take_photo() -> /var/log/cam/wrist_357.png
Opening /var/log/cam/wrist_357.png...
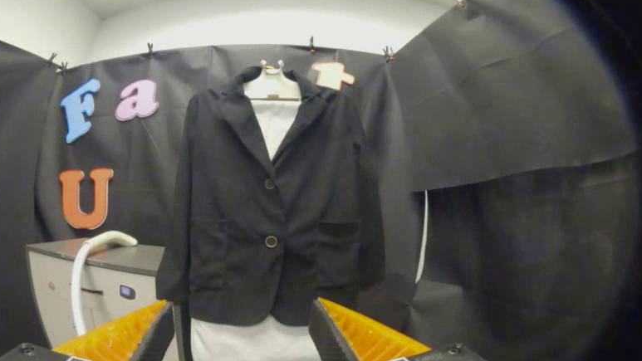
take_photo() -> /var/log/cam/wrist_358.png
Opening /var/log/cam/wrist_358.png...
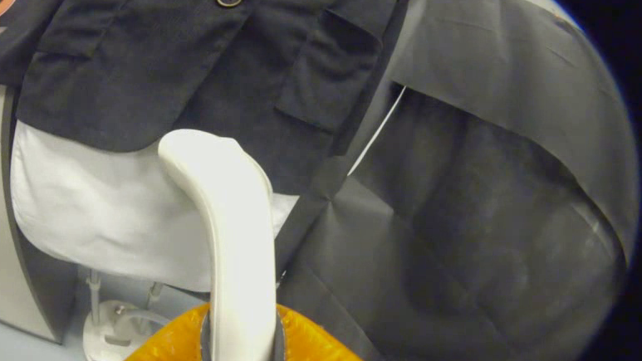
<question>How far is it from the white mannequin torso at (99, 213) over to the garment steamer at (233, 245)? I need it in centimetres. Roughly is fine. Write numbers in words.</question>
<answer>twenty centimetres</answer>
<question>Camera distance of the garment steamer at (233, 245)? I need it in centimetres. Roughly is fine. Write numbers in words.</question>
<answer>twelve centimetres</answer>
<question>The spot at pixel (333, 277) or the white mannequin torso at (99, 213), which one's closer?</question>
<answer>the white mannequin torso at (99, 213)</answer>
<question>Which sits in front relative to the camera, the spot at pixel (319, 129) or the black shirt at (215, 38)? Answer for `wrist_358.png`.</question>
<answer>the black shirt at (215, 38)</answer>
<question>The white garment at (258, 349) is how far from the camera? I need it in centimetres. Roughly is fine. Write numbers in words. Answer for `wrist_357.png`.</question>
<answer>forty-two centimetres</answer>
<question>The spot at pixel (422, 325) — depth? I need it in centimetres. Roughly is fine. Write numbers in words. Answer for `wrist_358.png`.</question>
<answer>sixty-five centimetres</answer>
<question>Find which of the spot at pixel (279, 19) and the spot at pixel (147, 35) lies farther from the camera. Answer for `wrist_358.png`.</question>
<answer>the spot at pixel (279, 19)</answer>
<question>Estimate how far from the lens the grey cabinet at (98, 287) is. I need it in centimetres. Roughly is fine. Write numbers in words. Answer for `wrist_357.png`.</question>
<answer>forty centimetres</answer>
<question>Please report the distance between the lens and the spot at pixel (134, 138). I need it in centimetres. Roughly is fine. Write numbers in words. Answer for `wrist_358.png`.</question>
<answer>nineteen centimetres</answer>
